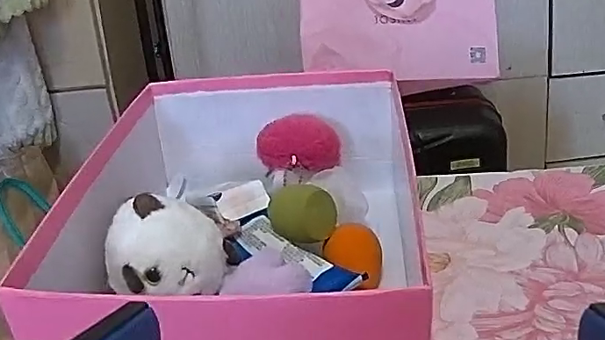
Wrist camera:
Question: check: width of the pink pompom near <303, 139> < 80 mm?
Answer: yes

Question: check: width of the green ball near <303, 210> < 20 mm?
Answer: no

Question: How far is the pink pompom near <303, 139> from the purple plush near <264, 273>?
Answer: 151 mm

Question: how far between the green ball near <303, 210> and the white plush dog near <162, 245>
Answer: 105 mm

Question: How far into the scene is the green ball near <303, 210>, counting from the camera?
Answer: 428 mm

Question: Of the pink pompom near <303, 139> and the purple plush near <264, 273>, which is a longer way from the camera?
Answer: the pink pompom

